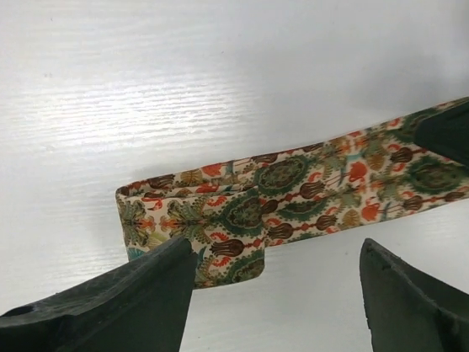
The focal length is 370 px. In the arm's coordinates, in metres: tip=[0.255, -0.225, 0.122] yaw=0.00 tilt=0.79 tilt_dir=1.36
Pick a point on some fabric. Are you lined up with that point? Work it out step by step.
Fabric: at (248, 205)
Where the gripper would land if lowered straight down: (256, 216)
Offset right in the image ≈ -0.005 m
Offset up in the image ≈ 0.007 m
Image right, in the arm's axes = (cos(yaw), sin(yaw)) = (cos(0.00), sin(0.00)) = (1.000, 0.000)
Image up, in the arm's axes = (-sin(yaw), cos(yaw)) = (0.000, 1.000)
Move = offset right * image right + offset up * image up = -0.005 * (1.000, 0.000) + 0.007 * (0.000, 1.000) = (-0.005, 0.007) m
Goal = tip + move = (0.255, -0.225) + (-0.005, 0.007) = (0.250, -0.218) m
Distance to move = sqrt((-0.005)^2 + 0.007^2) = 0.009 m
Lined up (within 0.02 m)? 0.009 < 0.02, so yes
